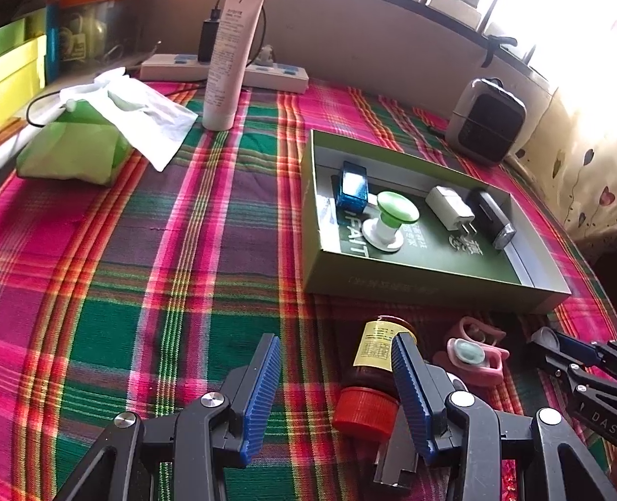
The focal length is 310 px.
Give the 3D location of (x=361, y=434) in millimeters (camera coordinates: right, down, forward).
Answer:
(22, 79, 112)

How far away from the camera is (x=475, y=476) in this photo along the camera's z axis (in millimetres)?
43

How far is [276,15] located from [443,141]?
395 mm

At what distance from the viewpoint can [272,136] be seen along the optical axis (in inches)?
11.55

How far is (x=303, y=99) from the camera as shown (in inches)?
15.69

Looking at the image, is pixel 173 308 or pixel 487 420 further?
pixel 173 308

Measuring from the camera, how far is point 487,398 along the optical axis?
0.152m

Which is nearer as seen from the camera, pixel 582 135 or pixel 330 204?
pixel 330 204

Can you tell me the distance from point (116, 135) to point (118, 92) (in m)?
0.092

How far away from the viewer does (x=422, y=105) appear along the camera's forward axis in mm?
570

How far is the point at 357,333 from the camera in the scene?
0.167m

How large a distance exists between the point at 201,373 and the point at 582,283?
456 millimetres

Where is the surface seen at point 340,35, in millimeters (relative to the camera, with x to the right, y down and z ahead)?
(52, -418, 483)

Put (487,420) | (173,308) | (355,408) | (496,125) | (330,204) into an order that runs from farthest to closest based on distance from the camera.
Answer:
(496,125) → (330,204) → (173,308) → (355,408) → (487,420)

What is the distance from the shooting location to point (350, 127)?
36.9 cm

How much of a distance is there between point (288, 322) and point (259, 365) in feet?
0.224

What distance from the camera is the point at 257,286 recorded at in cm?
17.2

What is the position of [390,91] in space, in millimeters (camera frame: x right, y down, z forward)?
(163, -333, 555)

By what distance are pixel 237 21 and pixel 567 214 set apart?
70.7cm

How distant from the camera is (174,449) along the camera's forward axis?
56mm

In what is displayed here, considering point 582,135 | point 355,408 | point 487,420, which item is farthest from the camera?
point 582,135

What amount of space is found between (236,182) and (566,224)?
67.2 centimetres

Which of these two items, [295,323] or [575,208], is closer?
[295,323]
